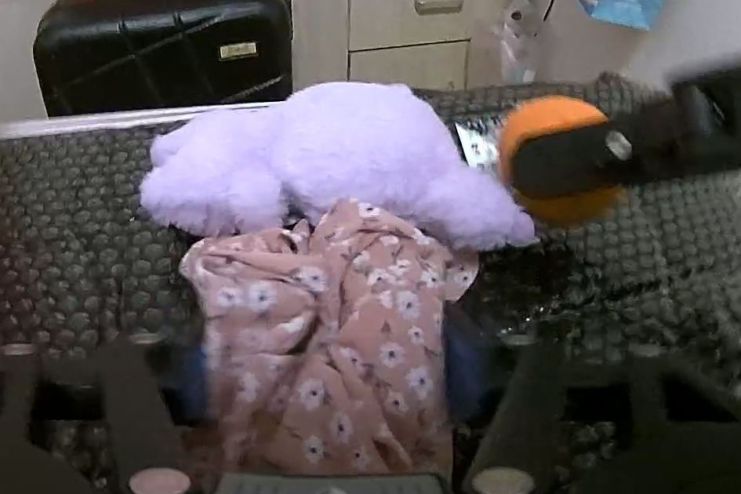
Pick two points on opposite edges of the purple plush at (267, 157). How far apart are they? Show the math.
Actual size ≈ 10.1 cm
Opposite edges: (151, 152), (469, 168)
Apparent size = √((469 - 151)² + (168 - 152)²) = 318 px
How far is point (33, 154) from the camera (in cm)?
23.5
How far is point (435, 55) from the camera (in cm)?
112.0
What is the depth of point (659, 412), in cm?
6.9
